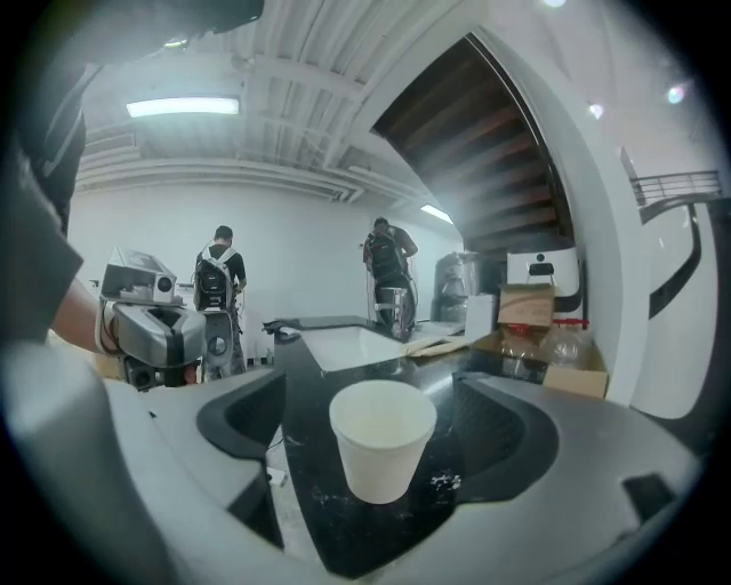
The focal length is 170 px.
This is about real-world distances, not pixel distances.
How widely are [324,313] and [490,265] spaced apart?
219.2cm

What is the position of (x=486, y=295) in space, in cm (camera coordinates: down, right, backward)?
(3.2, 76.7, -92.0)

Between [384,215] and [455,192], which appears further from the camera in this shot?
[384,215]

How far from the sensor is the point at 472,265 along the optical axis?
1344 millimetres

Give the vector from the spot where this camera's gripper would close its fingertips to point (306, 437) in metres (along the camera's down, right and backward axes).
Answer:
(0.099, -0.048, -0.038)

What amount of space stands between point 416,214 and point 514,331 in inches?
132.10

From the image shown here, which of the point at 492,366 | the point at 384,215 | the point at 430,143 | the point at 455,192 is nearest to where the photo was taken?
the point at 492,366

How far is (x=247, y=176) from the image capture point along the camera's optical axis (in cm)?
190.8

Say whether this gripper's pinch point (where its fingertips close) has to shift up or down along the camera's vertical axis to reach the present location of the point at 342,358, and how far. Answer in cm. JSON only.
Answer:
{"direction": "down", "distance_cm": 10.3}

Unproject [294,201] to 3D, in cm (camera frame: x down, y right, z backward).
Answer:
(-133.7, -98.9, -237.5)

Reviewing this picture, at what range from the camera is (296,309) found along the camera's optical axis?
7.818ft

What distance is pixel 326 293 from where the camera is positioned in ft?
8.537

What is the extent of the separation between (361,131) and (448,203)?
1.278 metres

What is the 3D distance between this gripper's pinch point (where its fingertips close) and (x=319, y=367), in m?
0.249

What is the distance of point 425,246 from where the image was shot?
142.32 inches

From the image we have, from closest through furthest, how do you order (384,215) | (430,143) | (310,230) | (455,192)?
(430,143)
(455,192)
(310,230)
(384,215)

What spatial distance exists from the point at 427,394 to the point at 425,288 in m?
3.599

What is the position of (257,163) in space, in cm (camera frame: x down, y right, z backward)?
(-158.2, -127.8, -171.0)

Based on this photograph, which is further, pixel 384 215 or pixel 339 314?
pixel 384 215

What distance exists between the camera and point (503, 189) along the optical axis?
1.325m

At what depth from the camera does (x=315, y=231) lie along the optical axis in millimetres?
2535

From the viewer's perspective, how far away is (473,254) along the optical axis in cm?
135.0

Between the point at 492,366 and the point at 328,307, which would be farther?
the point at 328,307

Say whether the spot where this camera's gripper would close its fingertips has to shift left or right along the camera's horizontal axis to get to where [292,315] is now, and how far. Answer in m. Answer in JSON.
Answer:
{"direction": "left", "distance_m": 0.937}

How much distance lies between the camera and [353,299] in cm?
282.1

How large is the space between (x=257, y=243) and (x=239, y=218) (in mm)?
456

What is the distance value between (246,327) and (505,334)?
265.2cm
